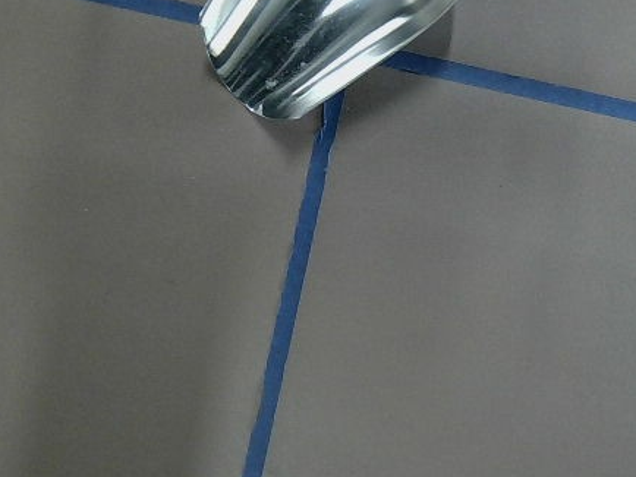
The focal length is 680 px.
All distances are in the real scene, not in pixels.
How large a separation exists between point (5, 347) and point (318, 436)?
0.555 ft

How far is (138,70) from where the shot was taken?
0.354m

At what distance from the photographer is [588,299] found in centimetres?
35.4

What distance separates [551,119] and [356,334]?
0.503 ft

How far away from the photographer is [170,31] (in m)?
0.354

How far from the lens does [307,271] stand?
1.167 ft

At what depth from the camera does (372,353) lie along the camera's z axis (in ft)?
1.169

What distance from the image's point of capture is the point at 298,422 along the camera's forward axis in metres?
0.358

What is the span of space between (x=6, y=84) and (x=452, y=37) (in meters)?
0.232

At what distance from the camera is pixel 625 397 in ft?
1.164

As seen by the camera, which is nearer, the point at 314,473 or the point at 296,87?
the point at 296,87

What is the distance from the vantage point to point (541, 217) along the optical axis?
1.158 ft

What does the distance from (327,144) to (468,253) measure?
9.4 centimetres

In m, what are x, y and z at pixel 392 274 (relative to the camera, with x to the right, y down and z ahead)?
(0.039, 0.019, 0.355)

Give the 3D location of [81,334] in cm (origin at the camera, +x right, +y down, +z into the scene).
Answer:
(-12.3, 5.0, 35.8)

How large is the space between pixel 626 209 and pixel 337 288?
159 millimetres

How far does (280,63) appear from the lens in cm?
33.7

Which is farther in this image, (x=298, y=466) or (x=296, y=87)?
(x=298, y=466)

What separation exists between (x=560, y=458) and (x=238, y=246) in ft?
0.671

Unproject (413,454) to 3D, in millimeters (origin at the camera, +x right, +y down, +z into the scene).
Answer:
(51, 114, 357)
